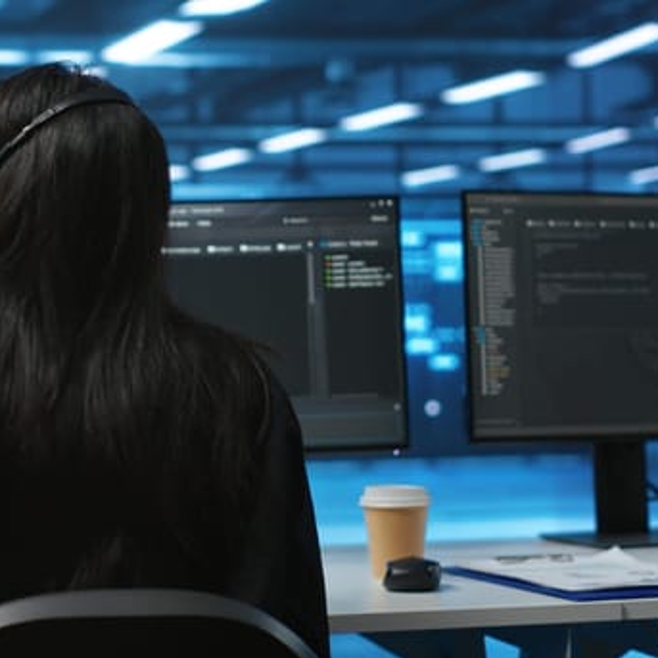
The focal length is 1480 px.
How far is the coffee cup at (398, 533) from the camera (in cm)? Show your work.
Opposite edges: (381, 484), (381, 581)
Actual size across the line of sight ≈ 13.2 cm
Size in pixels = 581 − 484 = 97 px
Depth = focal length × actual size / size in pixels = 1480 × 13.2 / 97 = 201.4 cm
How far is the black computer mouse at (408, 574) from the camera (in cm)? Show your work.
Opposite edges: (384, 575), (441, 575)
Actual size across the line of sight ≈ 7.3 cm
Size in pixels = 441 − 384 = 57 px
Depth = focal length × actual size / size in pixels = 1480 × 7.3 / 57 = 189.5 cm
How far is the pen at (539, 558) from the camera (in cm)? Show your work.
Opposite edges: (495, 559), (573, 556)
Actual size across the line of sight ≈ 11.3 cm
Size in pixels = √((573 − 495)² + (559 − 556)²) = 78 px
Depth = focal length × actual size / size in pixels = 1480 × 11.3 / 78 = 214.4 cm
